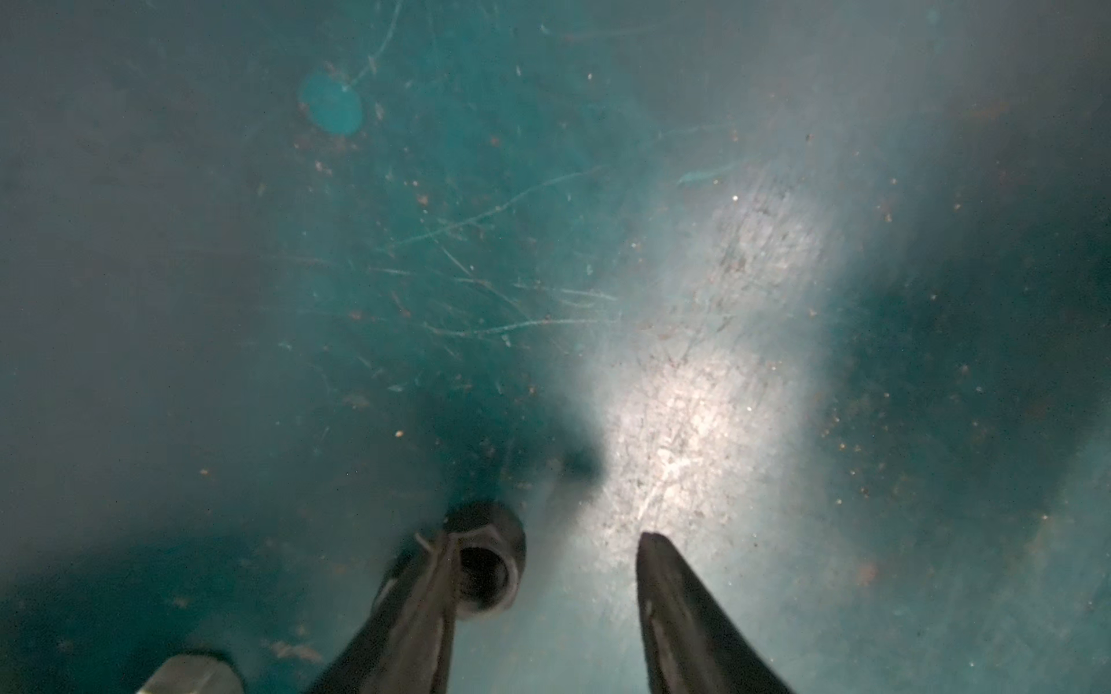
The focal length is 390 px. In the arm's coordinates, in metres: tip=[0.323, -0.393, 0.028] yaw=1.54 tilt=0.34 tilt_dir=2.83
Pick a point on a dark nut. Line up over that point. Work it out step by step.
Dark nut: at (488, 564)
Going straight down, the gripper lands at: (544, 520)
Offset right in the image ≈ -0.016 m
Offset up in the image ≈ -0.007 m
Image right, in the arm's axes = (cos(yaw), sin(yaw)) = (cos(1.54), sin(1.54)) = (0.031, 1.000)
Image up, in the arm's axes = (-sin(yaw), cos(yaw)) = (-1.000, 0.031)
Move = offset right · image right + offset up · image up = -0.016 · (0.031, 1.000) + (-0.007) · (-1.000, 0.031) = (0.007, -0.016) m
Target = tip + move = (0.323, -0.393) + (0.007, -0.016) = (0.330, -0.409) m
Distance to move = √(0.007² + (-0.016)²) = 0.017 m
Already lined up (within 0.02 m)? 0.017 < 0.02, so yes
